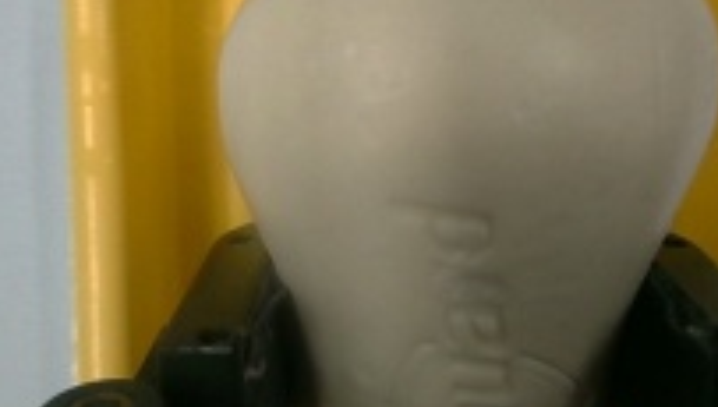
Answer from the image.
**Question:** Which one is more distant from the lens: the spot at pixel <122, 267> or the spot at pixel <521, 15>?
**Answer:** the spot at pixel <122, 267>

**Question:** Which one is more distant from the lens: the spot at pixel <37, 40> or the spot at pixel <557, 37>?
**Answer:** the spot at pixel <37, 40>

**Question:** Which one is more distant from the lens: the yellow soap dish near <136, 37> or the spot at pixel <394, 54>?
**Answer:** the yellow soap dish near <136, 37>

